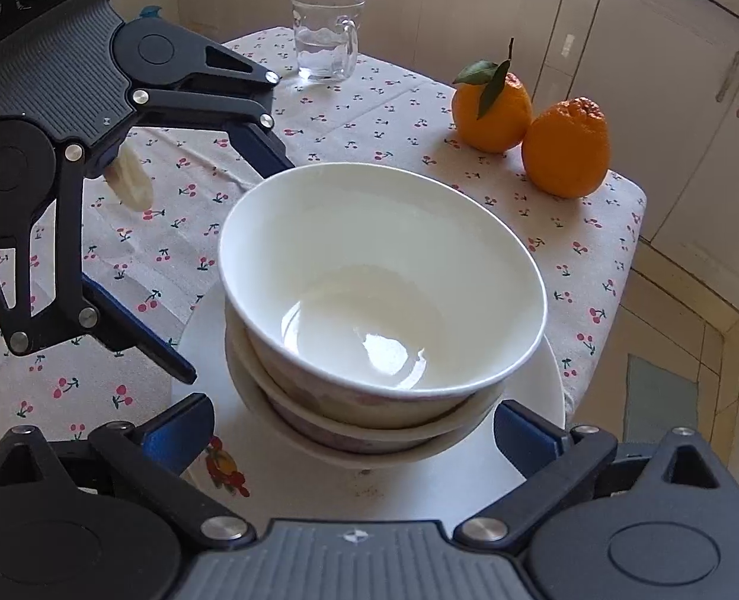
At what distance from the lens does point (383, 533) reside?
55 mm

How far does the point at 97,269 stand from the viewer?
26.3 centimetres

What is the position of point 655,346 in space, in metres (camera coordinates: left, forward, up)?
(-0.728, 0.952, -0.119)

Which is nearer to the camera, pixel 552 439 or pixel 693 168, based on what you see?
pixel 552 439

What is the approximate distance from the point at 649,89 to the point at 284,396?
1.089 m

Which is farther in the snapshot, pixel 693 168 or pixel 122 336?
pixel 693 168

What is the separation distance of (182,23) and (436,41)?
1285 millimetres

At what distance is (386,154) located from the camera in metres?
0.373

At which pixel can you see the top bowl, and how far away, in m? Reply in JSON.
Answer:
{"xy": [381, 295], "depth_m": 0.165}

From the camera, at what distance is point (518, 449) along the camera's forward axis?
0.368 ft

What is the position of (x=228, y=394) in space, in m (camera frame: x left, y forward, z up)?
(0.064, 0.192, -0.043)

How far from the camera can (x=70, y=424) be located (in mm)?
198

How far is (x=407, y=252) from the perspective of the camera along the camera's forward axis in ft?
0.550

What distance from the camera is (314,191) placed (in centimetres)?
15.6

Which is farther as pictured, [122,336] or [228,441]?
[228,441]

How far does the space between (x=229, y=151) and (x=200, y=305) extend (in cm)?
20.3

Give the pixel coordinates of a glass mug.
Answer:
(325, 37)

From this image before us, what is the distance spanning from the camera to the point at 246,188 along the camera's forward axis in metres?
0.325

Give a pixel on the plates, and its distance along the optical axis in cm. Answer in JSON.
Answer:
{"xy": [488, 483], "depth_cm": 19.0}

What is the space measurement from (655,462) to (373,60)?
549 millimetres
